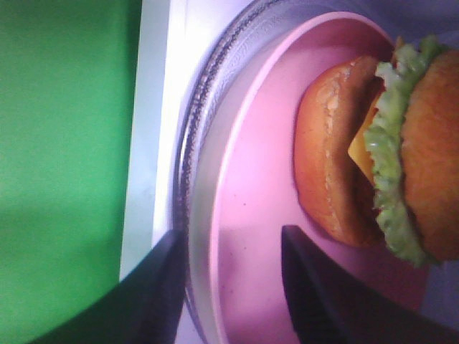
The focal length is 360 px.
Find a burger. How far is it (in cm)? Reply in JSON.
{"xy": [381, 143], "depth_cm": 15.7}
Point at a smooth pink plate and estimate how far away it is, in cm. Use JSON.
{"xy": [252, 179], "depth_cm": 17.9}
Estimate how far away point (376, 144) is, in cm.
15.6
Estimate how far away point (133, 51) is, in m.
0.18
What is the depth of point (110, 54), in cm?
17.4
